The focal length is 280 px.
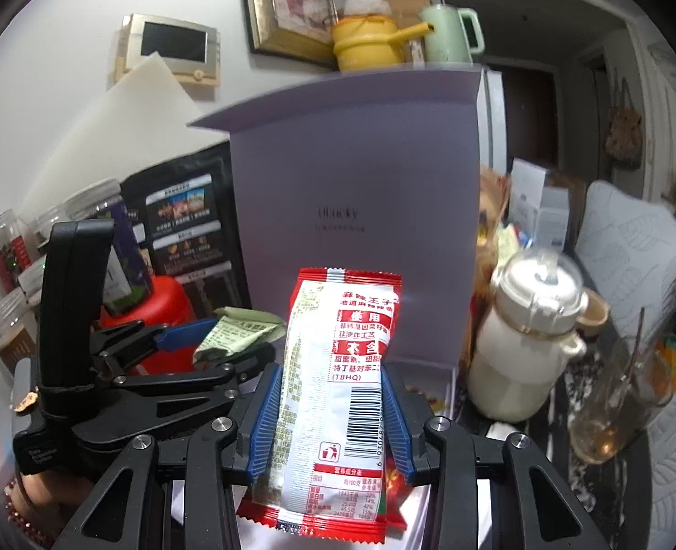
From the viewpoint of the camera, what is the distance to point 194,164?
0.27 m

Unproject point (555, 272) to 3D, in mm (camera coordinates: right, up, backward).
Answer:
(172, 6, -173)

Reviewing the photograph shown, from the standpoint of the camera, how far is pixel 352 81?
0.15m

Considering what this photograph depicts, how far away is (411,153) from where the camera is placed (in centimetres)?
18.7

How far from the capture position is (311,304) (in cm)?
14.1

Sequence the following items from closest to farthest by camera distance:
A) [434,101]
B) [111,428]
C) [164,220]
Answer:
[111,428] < [434,101] < [164,220]

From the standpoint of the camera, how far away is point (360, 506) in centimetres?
7.6

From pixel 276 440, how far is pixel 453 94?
0.22 m

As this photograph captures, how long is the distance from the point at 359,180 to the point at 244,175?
0.376ft

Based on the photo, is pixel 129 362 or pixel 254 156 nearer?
pixel 129 362

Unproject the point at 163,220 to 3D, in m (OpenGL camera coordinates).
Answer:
(-0.198, 0.066, -0.270)

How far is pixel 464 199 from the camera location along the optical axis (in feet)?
0.60

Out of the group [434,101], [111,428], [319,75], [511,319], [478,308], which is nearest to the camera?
[111,428]

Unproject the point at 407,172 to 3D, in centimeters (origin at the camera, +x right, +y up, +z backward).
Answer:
(5.1, 7.6, -19.4)

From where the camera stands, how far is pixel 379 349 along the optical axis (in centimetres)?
12.1

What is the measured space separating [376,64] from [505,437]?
3.075 ft

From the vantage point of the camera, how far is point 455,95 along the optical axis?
150 millimetres

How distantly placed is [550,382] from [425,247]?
16.3cm

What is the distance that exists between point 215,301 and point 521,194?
0.72m

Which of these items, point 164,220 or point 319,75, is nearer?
point 164,220

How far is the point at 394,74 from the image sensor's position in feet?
0.44

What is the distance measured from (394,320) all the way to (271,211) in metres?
0.17

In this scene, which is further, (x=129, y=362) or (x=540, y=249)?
(x=540, y=249)
